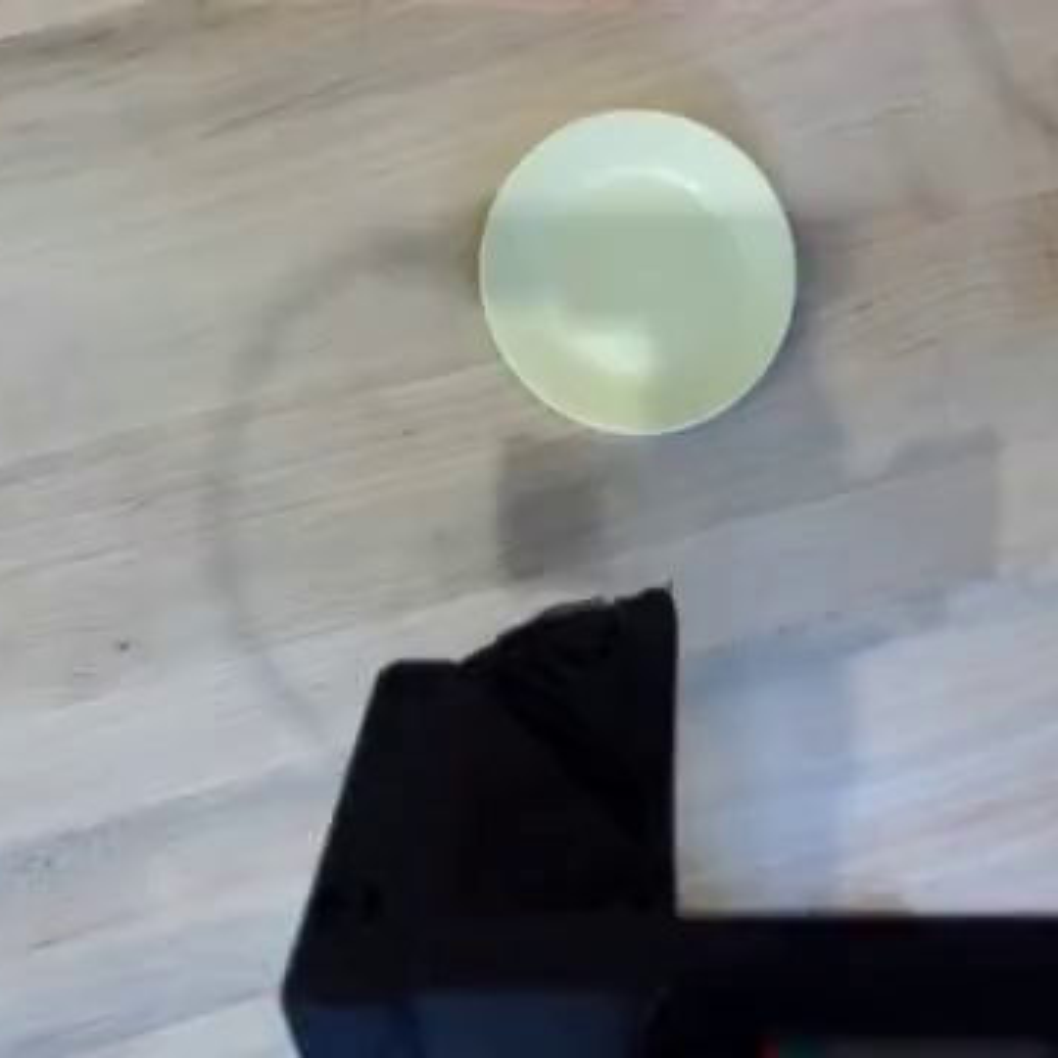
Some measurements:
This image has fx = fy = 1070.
1. The yellow plate width in centimetres?
11 cm.
2. depth from camera for the yellow plate
(in centimetres)
39 cm.
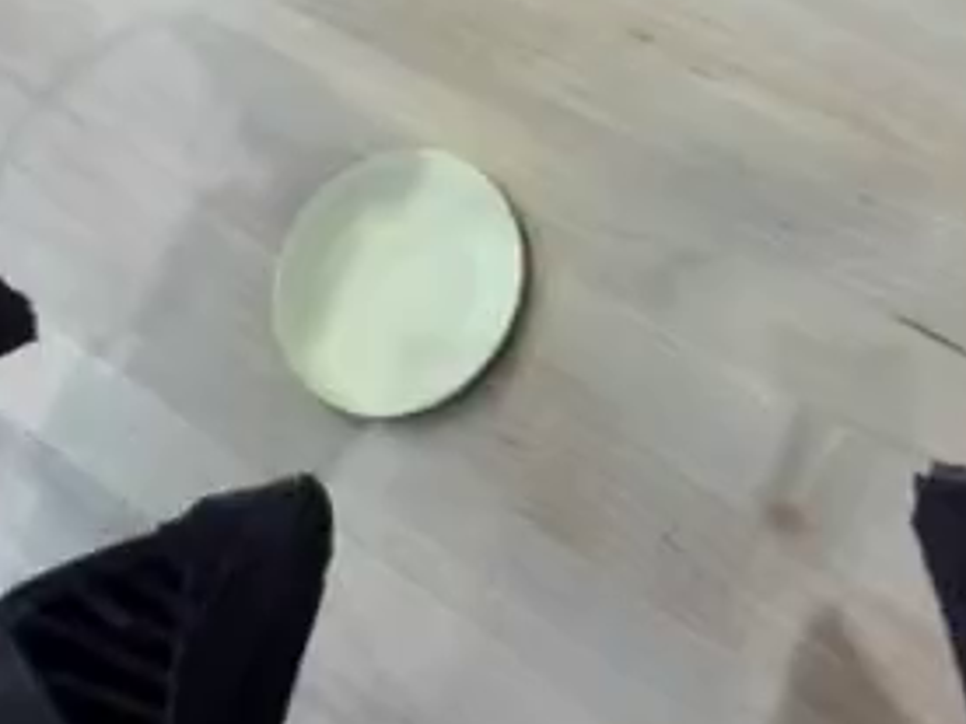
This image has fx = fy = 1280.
3. The cream plate at (x=400, y=285) width in centimetres?
11 cm.
4. depth from camera for the cream plate at (x=400, y=285)
(in centimetres)
53 cm.
